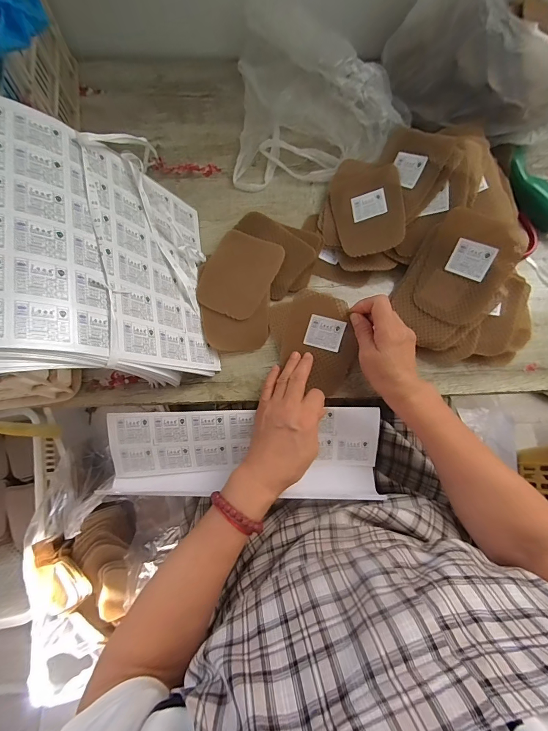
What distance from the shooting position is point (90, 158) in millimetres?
362

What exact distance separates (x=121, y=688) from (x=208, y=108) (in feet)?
2.457

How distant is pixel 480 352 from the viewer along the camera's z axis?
441 millimetres

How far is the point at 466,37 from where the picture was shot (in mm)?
437

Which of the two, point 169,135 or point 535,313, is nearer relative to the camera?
point 535,313

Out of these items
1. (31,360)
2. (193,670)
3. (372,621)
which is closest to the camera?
(372,621)

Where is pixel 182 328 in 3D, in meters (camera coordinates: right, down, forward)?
(-0.113, -0.046, 0.414)

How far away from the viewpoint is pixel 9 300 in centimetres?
27.0

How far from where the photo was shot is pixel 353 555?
0.279 metres

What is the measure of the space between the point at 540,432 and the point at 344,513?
38.51 inches

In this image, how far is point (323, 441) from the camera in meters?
0.428

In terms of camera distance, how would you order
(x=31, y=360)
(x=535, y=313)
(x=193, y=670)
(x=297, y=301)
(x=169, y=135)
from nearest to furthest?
1. (x=193, y=670)
2. (x=31, y=360)
3. (x=297, y=301)
4. (x=535, y=313)
5. (x=169, y=135)

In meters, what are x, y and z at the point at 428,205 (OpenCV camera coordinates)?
(0.207, -0.213, 0.446)

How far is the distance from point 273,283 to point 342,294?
10.3 cm

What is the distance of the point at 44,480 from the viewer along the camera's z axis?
0.749m

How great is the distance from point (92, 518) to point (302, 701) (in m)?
0.677

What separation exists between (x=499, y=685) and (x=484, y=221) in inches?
16.80

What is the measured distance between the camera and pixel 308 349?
1.408ft

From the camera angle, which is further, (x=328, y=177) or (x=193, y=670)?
(x=328, y=177)

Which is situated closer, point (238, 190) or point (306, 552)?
point (306, 552)

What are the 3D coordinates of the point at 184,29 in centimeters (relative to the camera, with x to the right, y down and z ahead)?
(-17.2, -64.9, 64.6)

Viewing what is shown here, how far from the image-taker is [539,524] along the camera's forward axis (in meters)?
0.327

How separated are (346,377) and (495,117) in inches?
16.25
